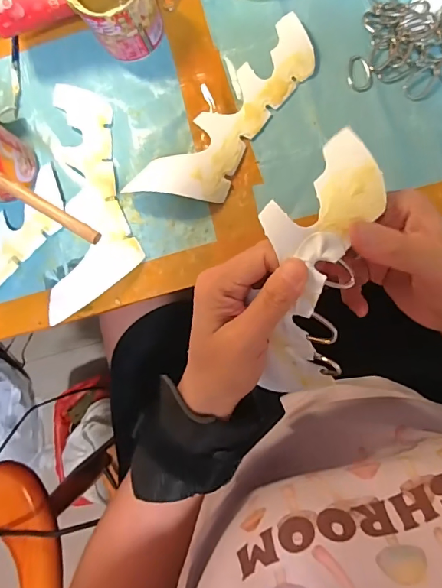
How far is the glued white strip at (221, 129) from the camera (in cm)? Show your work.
Edges: (295, 13), (127, 193)
True size: about 22.6 cm
Size in pixels = sqrt((295 - 127)^2 + (193 - 13)^2) = 246 px
Focal length: about 430 px
Depth = focal length * true size / size in pixels = 430 * 22.6 / 246 = 39.5 cm
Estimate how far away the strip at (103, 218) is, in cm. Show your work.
Edges: (65, 83), (60, 323)
True size: about 22.4 cm
Size in pixels = sqrt((65 - 60)^2 + (323 - 83)^2) = 240 px
Depth = focal length * true size / size in pixels = 430 * 22.4 / 240 = 40.1 cm
